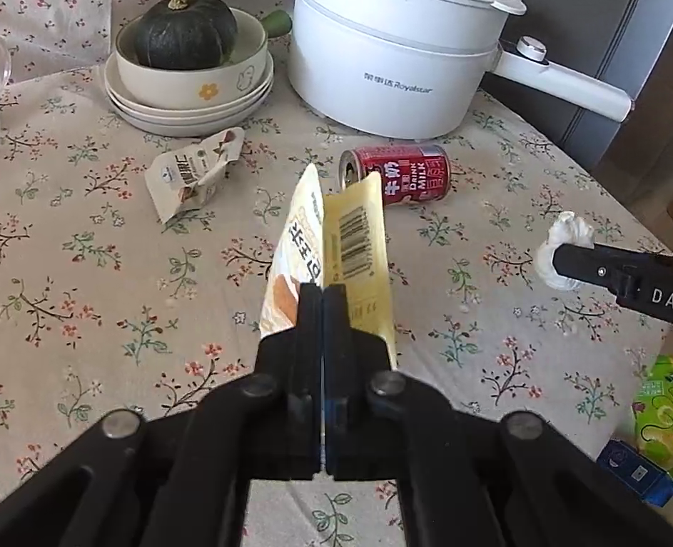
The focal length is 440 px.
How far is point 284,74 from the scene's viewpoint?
46.5cm

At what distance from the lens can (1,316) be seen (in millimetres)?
242

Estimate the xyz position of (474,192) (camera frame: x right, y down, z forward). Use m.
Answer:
(0.136, -0.076, 0.414)

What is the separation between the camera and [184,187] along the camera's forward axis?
1.051 ft

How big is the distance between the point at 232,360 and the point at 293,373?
19.2 centimetres

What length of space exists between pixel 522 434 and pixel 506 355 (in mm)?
259

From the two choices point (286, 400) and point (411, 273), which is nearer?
point (286, 400)

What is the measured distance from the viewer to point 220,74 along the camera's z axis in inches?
12.94

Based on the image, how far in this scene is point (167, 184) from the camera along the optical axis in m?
0.333

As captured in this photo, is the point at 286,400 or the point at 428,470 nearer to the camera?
the point at 428,470

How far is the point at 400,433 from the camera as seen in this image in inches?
3.11

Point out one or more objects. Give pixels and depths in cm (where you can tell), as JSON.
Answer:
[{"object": "dark squash", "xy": [188, 31], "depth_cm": 31.5}, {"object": "yellow snack bag", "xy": [337, 248]}, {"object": "crumpled small wrapper", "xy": [195, 173], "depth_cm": 33.8}]

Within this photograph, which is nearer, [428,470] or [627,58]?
[428,470]

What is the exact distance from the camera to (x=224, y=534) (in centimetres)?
5.5

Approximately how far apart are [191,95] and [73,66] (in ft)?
0.778

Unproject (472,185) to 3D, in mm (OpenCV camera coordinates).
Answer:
(137, -85, 420)

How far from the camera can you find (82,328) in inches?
10.16

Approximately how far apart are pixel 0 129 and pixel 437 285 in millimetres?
445
